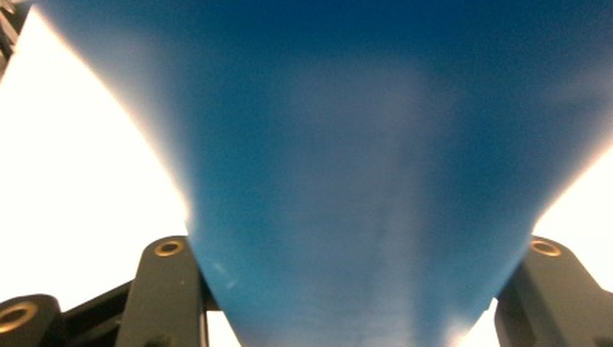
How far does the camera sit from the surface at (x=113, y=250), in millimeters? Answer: Approximately 179 millimeters
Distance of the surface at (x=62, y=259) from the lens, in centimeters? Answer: Approximately 17.6 centimeters
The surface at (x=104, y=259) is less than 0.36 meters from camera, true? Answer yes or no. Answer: Yes
